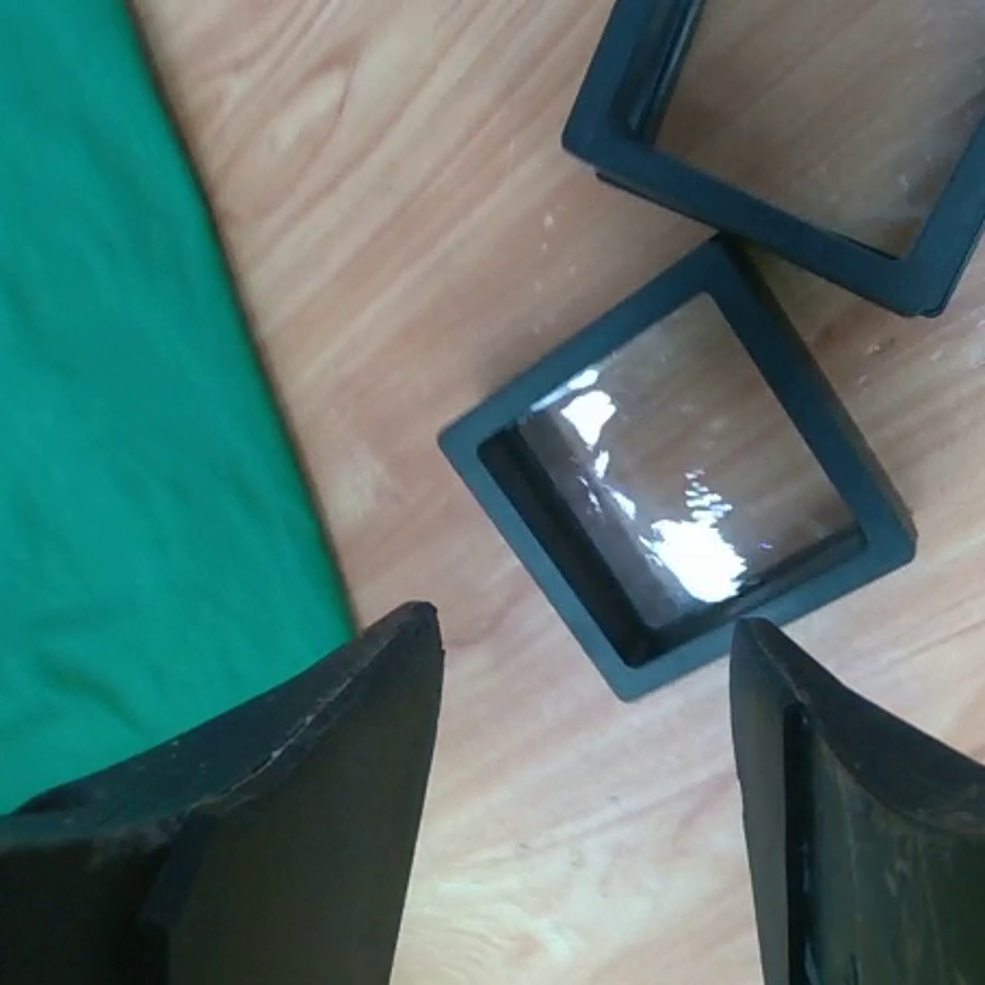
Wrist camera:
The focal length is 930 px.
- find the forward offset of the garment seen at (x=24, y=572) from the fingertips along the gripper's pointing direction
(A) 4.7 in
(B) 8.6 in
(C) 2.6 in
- C
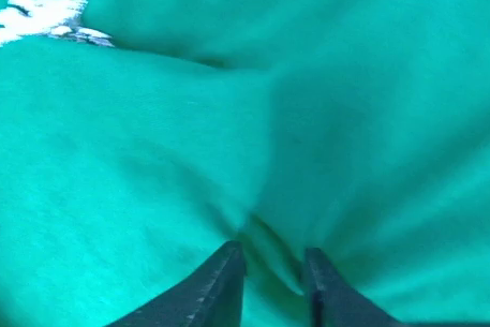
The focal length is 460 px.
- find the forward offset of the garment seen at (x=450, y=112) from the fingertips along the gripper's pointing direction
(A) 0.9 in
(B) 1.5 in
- A
